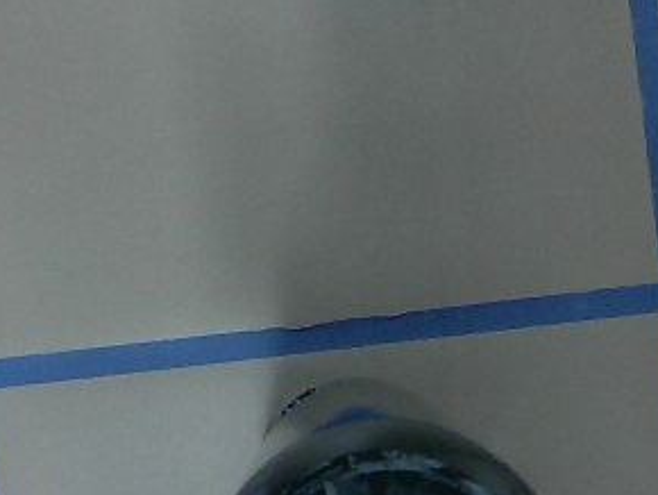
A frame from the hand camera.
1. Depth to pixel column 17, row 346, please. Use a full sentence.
From the viewpoint of this photo, pixel column 17, row 346 is 352 mm away.
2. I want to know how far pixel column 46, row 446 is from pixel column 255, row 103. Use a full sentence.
The Euclidean distance from pixel column 46, row 446 to pixel column 255, row 103 measures 135 mm.
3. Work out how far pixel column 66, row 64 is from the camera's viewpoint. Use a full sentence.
The distance from the camera to pixel column 66, row 64 is 355 mm.
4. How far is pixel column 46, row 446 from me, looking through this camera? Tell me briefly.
Pixel column 46, row 446 sits 351 mm from the camera.
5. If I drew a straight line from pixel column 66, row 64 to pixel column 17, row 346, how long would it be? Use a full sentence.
The distance separating pixel column 66, row 64 and pixel column 17, row 346 is roughly 96 mm.
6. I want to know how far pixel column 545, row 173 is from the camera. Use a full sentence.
As far as I can tell, pixel column 545, row 173 is 355 mm from the camera.
